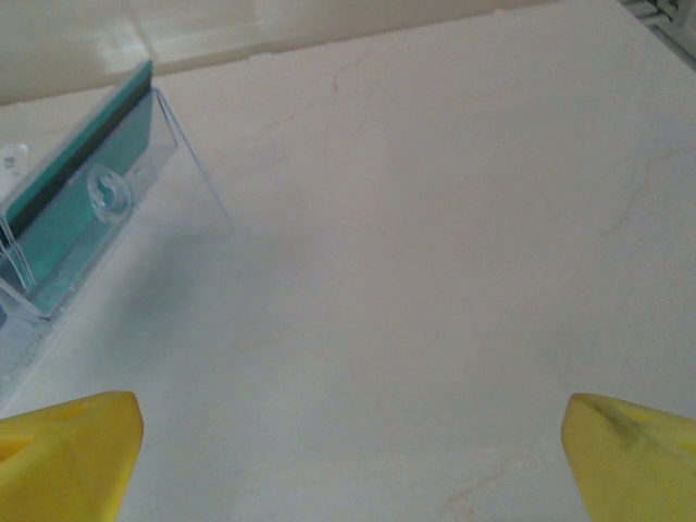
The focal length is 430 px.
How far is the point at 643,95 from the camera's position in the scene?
27.6 cm

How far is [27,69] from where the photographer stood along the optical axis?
0.433 meters

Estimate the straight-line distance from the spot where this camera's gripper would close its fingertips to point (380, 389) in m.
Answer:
0.094

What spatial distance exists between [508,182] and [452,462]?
159 millimetres

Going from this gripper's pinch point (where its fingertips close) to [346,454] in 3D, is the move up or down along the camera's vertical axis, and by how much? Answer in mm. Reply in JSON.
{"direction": "down", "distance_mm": 44}

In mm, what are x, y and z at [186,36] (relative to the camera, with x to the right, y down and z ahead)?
(-157, -221, 417)

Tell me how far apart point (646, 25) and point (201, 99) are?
375 mm

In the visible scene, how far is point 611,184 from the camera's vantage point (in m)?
0.234

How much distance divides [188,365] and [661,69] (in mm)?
354

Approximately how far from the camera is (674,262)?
0.199 m

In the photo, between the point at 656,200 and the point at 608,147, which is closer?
the point at 656,200

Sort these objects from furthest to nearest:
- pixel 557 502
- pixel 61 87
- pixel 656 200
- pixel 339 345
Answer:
pixel 61 87, pixel 656 200, pixel 339 345, pixel 557 502

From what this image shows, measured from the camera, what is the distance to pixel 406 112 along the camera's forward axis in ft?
1.000

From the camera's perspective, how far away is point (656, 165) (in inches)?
9.34

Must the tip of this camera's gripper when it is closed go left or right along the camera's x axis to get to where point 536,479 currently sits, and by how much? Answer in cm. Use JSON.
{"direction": "right", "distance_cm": 6.8}

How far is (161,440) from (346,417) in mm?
82

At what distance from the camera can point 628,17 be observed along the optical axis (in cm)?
33.6

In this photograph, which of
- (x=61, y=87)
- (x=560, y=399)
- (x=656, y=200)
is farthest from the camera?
(x=61, y=87)

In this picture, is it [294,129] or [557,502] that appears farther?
[294,129]

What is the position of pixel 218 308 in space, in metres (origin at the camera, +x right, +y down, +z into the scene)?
(-0.067, 0.025, 0.225)

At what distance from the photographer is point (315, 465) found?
16.9 centimetres

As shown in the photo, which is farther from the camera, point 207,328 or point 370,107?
point 370,107

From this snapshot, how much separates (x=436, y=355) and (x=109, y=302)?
181mm

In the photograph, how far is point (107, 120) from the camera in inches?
5.96

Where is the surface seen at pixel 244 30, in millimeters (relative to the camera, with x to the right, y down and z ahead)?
(-100, -226, 416)

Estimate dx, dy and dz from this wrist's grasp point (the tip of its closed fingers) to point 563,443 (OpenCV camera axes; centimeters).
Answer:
(4.8, 0.7, 0.2)

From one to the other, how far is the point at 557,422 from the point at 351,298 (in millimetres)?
104
